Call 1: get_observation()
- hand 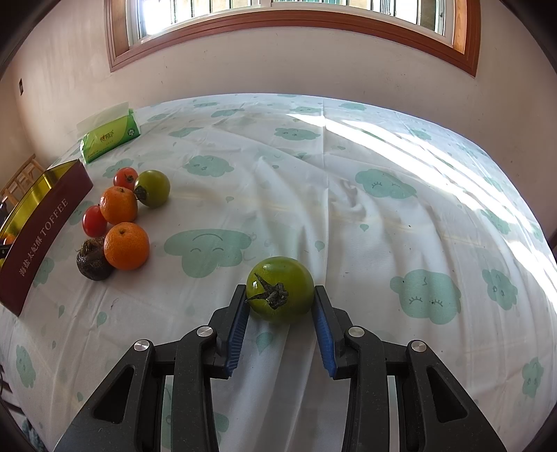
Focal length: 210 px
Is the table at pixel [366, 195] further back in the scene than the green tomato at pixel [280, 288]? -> Yes
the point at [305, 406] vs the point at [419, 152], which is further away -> The point at [419, 152]
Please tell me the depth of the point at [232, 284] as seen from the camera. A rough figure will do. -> 13 cm
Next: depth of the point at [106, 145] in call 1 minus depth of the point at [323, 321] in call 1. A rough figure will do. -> 20 cm
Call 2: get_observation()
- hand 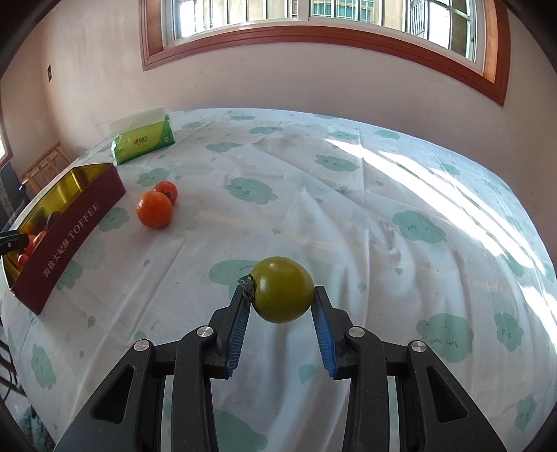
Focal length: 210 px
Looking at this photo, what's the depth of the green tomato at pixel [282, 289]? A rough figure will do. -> 10 cm
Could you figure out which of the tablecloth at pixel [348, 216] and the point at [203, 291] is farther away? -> The tablecloth at pixel [348, 216]
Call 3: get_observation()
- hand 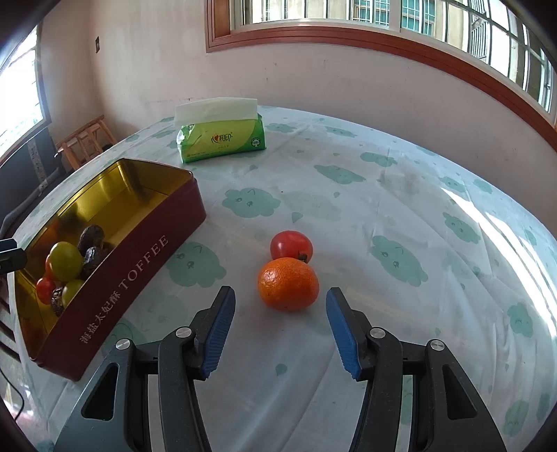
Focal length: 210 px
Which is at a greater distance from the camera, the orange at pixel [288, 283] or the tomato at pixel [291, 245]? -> The tomato
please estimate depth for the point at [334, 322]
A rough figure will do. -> 10 cm
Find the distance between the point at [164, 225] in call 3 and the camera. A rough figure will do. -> 16 cm
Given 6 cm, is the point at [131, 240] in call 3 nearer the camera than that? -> No
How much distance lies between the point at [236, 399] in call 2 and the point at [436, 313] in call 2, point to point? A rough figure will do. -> 16 cm
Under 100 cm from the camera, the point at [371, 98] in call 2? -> Yes
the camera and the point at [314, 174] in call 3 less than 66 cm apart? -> Yes
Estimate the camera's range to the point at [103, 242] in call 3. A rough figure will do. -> 19 cm
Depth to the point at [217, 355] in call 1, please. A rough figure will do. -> 7 cm
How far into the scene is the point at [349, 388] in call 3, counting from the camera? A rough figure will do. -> 11 cm
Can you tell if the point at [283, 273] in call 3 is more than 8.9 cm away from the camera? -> Yes
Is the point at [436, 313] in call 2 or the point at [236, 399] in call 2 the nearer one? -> The point at [236, 399] in call 2
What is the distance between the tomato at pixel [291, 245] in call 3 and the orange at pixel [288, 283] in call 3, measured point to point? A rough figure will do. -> 4 cm
